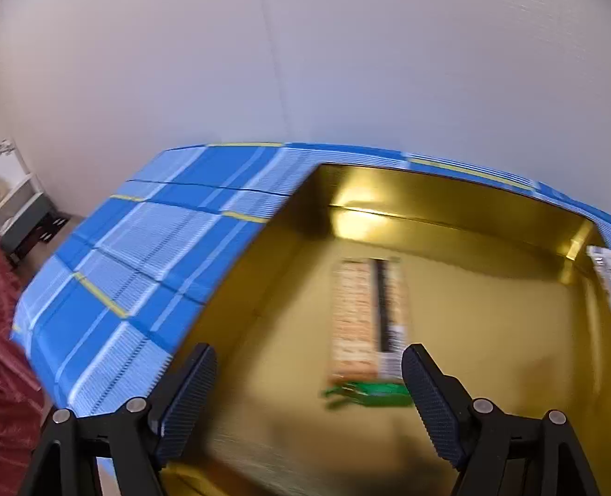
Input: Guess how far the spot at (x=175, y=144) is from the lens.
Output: 56.8 centimeters.
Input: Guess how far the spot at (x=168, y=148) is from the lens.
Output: 58.3 centimeters.
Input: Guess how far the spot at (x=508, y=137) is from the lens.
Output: 28.8 centimeters.
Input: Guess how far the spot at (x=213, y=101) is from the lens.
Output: 45.1 centimeters.
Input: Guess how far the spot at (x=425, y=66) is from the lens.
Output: 28.4 centimeters.
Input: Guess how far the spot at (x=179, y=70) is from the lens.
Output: 42.3 centimeters.
